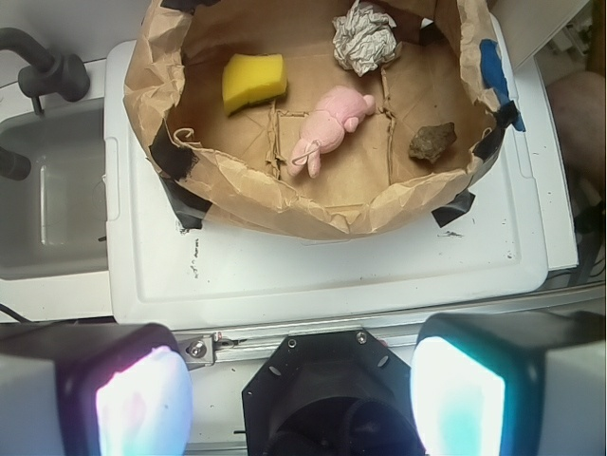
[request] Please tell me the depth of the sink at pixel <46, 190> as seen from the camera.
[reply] It's roughly 33.0 cm from the lens.
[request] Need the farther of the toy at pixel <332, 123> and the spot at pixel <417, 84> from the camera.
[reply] Farther: the spot at pixel <417, 84>
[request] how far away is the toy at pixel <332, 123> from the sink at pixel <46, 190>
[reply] 31.6 cm
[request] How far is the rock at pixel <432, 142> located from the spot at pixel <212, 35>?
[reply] roughly 22.6 cm
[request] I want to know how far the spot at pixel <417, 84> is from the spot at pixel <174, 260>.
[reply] About 28.8 cm.
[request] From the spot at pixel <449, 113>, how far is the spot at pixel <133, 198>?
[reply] roughly 31.3 cm
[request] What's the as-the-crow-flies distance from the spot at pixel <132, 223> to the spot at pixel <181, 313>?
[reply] Around 9.7 cm, point to point.
